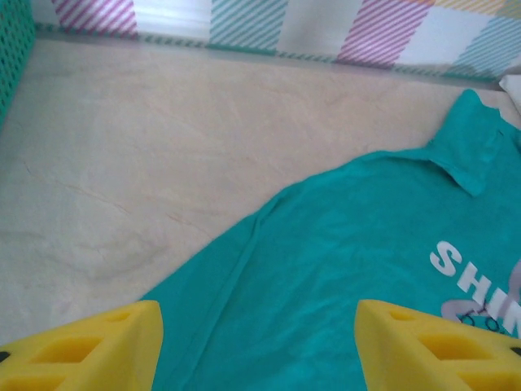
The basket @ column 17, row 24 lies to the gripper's left.
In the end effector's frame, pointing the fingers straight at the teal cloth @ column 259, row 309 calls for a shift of 0.002 metres right and 0.121 metres down.
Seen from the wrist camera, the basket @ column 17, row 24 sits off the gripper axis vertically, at 0.087 metres up.
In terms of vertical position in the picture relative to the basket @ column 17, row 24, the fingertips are further down.
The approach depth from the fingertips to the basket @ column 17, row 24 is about 0.273 metres.
